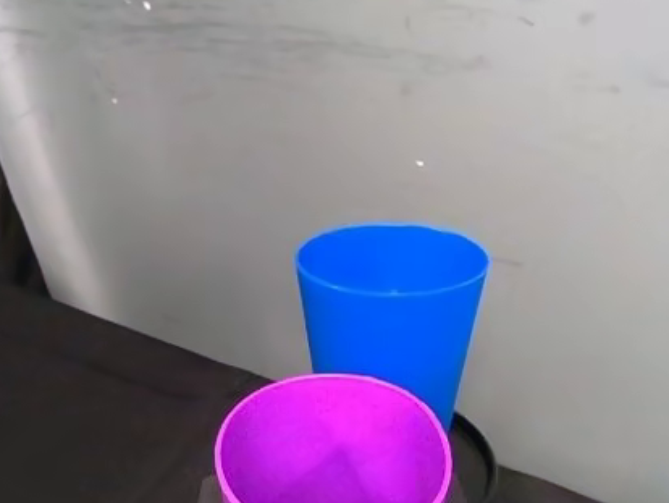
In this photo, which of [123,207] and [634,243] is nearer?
[634,243]

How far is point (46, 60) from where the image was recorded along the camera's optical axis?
791mm

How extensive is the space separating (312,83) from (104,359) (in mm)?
336

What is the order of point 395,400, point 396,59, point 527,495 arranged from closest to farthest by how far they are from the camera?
point 395,400 < point 527,495 < point 396,59

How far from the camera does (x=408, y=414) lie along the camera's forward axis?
148mm

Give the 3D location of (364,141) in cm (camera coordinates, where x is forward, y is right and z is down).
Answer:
(63.3, 2.8, -10.7)

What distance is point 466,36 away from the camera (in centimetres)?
54.1

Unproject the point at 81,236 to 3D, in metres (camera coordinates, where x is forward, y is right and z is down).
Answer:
(0.942, -0.384, -0.022)

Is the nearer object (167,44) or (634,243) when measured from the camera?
(634,243)

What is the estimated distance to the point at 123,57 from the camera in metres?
0.73

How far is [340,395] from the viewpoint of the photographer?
154 mm

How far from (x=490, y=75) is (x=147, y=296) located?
0.60 meters

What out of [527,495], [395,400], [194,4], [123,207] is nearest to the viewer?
[395,400]

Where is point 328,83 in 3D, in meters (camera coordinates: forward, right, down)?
(0.622, -0.006, -0.161)

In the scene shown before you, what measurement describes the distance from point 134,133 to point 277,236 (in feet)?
0.73

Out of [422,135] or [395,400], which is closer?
[395,400]

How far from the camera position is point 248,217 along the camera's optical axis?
756 mm

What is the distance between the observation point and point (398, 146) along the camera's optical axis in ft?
2.02

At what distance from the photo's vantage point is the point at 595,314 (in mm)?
601

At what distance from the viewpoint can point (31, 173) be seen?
890 mm

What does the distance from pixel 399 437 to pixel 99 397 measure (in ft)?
1.05

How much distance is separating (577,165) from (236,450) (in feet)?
1.55

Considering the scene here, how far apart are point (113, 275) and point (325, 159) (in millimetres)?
455
